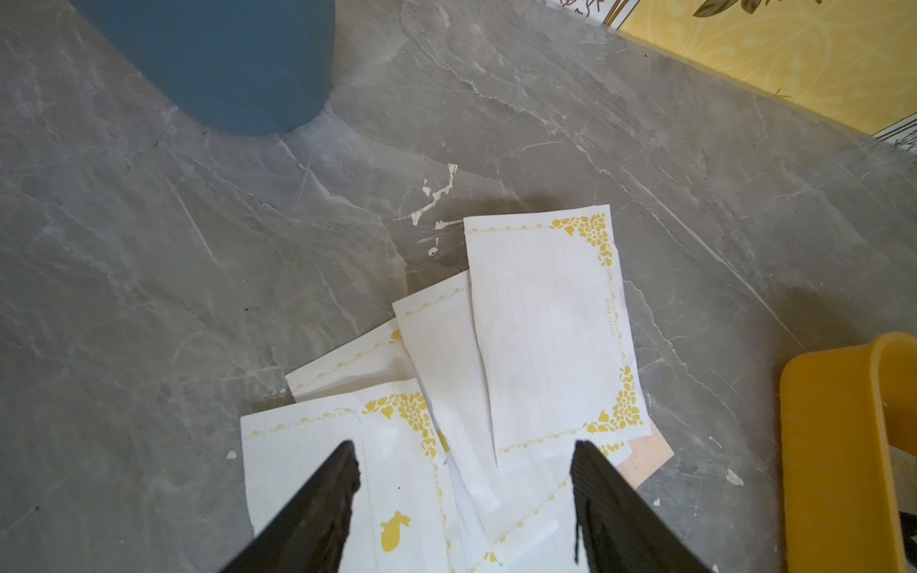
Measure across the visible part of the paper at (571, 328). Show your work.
Actual span ≈ 9.9 cm
Edge pixels: (478, 344), (628, 319)
Span in the image = sqrt((628 - 478)^2 + (344 - 319)^2) = 152 px
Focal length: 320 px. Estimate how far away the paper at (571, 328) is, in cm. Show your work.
Distance from the camera = focal length * actual span / span in the image = 320 * 9.9 / 152 = 20.8 cm
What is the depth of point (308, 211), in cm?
21.3
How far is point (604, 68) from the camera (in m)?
0.331
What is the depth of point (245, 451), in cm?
16.6
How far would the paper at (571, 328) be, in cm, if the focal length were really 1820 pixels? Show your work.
Distance from the camera = focal length * actual span / span in the image = 1820 * 9.9 / 152 = 118.5 cm
